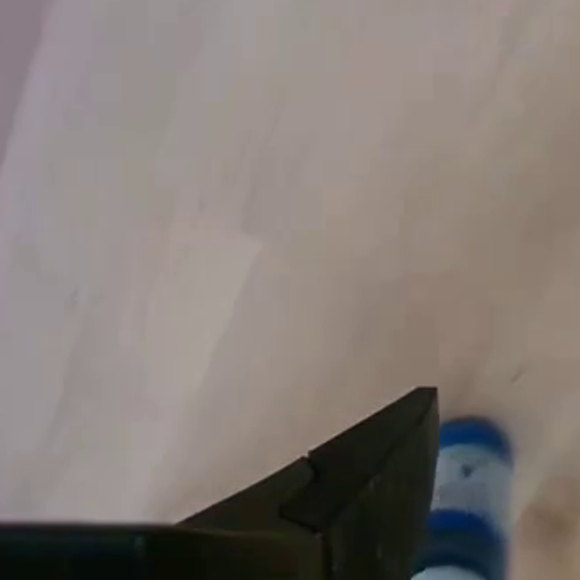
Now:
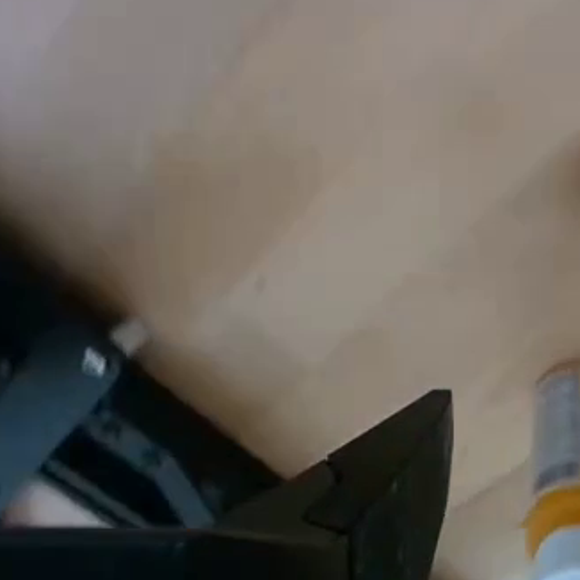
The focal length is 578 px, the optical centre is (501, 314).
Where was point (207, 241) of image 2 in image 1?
out of view
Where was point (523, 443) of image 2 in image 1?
out of view
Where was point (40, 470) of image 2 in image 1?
out of view
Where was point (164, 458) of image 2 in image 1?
out of view
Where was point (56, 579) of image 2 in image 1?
on the gripper
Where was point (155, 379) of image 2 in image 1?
out of view
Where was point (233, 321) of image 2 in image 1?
out of view
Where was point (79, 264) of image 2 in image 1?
out of view
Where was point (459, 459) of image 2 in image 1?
out of view
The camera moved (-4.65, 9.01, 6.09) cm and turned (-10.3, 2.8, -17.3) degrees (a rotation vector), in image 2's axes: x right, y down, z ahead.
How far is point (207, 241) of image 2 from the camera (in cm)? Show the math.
In image 1: out of view, so can't triangulate
Depth by eye ≈ 21.7 cm
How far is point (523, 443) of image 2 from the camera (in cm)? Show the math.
In image 1: out of view, so can't triangulate
Depth by eye ≈ 24.8 cm
